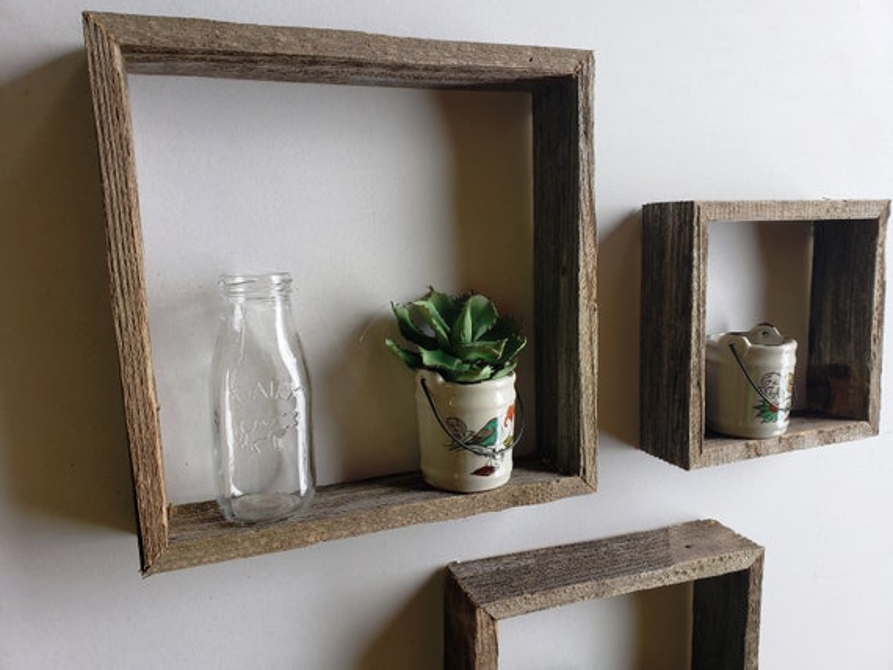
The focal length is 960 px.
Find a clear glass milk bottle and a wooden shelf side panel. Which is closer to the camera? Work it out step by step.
Clear glass milk bottle: pixel (260, 404), depth ≈ 55.7 cm
Wooden shelf side panel: pixel (671, 331), depth ≈ 62.1 cm
Compare the depths: 55.7 < 62.1
Answer: clear glass milk bottle
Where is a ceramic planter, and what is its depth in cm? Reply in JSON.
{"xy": [466, 432], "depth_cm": 55.4}
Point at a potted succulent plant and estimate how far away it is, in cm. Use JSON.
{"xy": [461, 387], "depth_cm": 55.0}
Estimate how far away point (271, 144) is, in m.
0.554
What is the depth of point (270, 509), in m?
0.548
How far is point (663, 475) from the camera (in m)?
0.678
